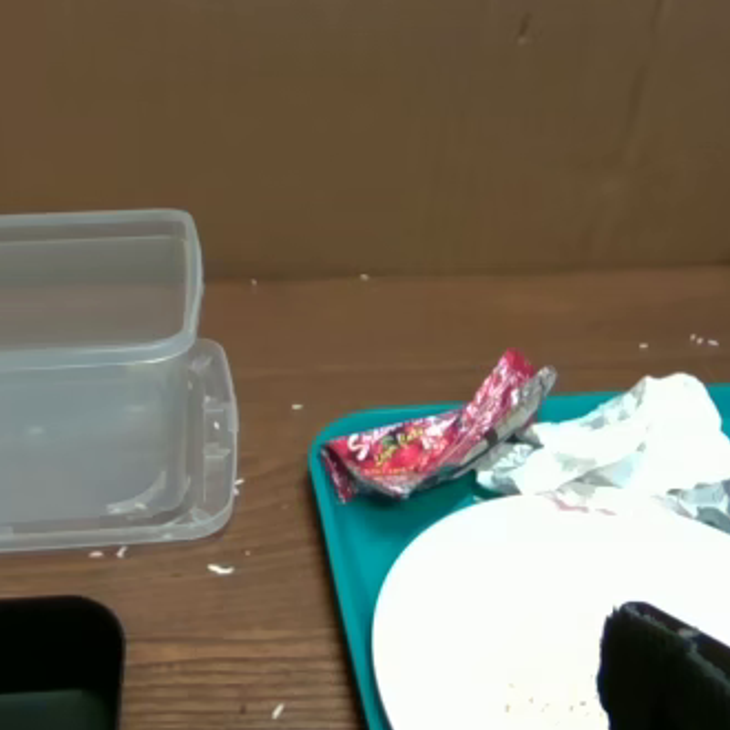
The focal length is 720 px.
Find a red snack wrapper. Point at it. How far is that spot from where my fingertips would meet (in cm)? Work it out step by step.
Where the fingertips would meet: pixel (253, 631), depth ≈ 9.5 cm
Red snack wrapper: pixel (388, 461), depth ≈ 36.5 cm
Ahead = object depth - fingertip depth = 36.5 - 9.5 = 27.0 cm
Right of the fingertips ≈ 6.6 cm
Down from the fingertips ≈ 0.9 cm
Distance = √(ahead² + right² + down²) = √(27.0² + 6.6² + 0.9²) = 27.8 cm
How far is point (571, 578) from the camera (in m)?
0.307
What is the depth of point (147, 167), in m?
0.567
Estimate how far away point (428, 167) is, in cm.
57.8
